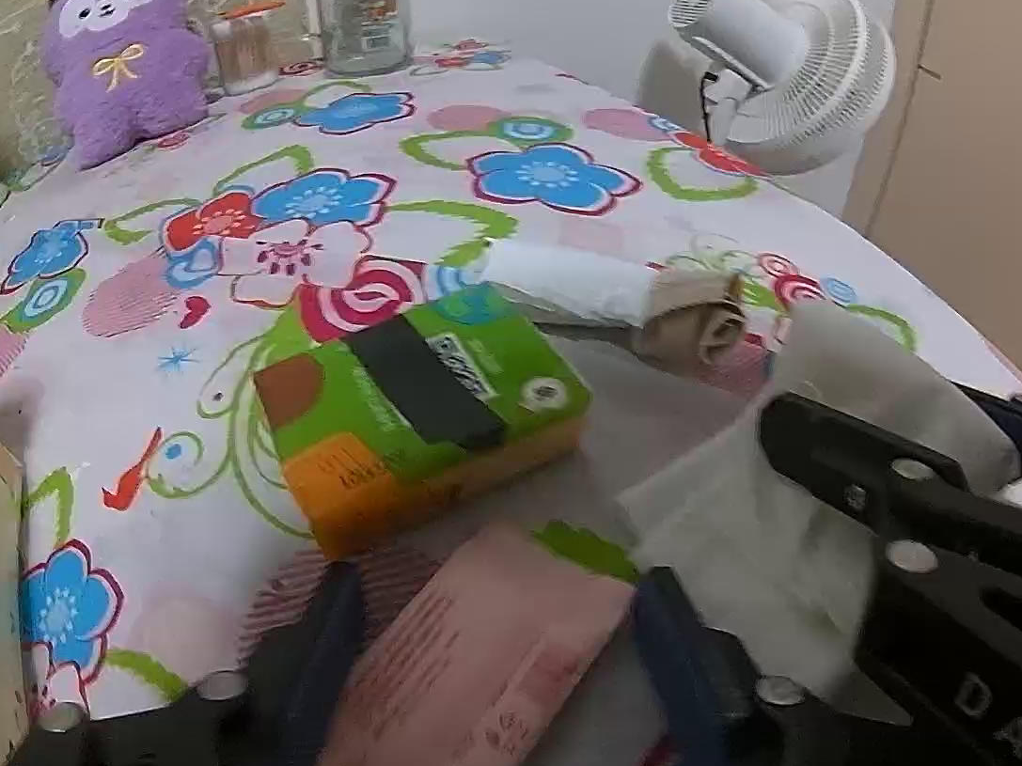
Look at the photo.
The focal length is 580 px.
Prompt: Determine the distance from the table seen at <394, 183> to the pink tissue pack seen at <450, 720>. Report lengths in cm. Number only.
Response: 24

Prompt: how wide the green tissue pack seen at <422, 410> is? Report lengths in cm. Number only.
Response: 7

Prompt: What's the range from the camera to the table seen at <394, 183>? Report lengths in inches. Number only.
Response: 10

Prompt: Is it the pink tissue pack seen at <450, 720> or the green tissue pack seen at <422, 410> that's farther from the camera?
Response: green tissue pack

